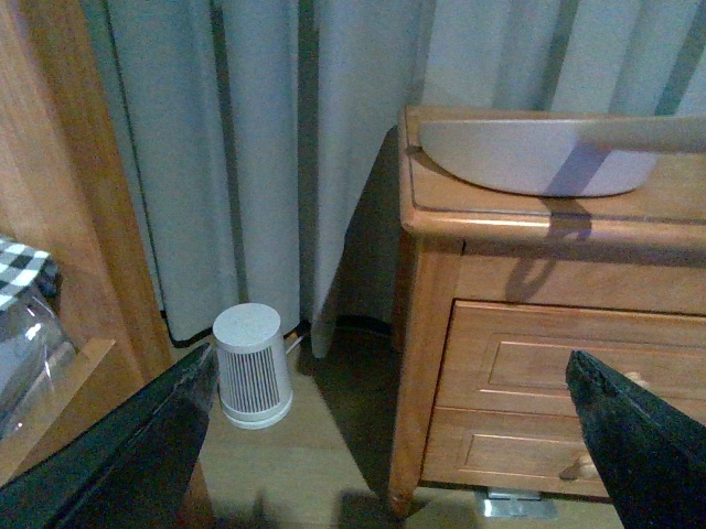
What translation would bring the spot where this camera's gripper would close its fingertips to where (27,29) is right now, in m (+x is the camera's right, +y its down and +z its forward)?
(-0.187, -0.154, 0.138)

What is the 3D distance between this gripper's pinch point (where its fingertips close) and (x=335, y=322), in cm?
78.6

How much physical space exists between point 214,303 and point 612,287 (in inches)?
28.23

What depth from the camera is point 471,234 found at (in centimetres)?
35.9

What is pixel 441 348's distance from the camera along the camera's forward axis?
44.4 centimetres

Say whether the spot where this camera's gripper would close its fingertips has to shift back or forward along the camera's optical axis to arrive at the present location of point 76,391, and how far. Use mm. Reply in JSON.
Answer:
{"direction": "forward", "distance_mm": 198}

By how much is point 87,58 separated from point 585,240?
39.7cm

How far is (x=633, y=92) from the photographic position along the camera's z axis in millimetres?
669

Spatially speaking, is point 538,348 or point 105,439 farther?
point 538,348

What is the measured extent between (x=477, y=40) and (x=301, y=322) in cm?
61.6

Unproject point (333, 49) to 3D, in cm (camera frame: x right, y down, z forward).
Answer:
(-2.5, -30.4, 60.0)

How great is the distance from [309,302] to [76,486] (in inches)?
33.04

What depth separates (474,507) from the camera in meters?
0.635

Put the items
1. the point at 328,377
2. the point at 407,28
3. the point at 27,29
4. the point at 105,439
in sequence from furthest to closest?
the point at 328,377
the point at 407,28
the point at 27,29
the point at 105,439

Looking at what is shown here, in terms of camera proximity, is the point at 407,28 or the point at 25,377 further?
the point at 407,28

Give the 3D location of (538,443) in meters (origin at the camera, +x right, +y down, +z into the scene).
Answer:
(0.223, 0.207, 0.522)

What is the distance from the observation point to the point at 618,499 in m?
0.085

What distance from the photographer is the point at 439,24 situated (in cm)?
62.8

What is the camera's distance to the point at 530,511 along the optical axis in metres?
0.622

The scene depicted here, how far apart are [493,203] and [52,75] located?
0.329m

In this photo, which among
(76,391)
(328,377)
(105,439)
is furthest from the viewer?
(328,377)

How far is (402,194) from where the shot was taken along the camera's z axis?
0.403 metres

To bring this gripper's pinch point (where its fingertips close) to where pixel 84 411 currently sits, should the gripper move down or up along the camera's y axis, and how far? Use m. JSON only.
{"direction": "down", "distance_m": 0.078}

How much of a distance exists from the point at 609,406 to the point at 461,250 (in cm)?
30.2

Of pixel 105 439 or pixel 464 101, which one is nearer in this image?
pixel 105 439

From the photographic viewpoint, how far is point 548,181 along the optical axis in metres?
0.374

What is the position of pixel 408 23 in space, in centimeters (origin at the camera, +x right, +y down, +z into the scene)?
(8.0, -35.0, 62.0)
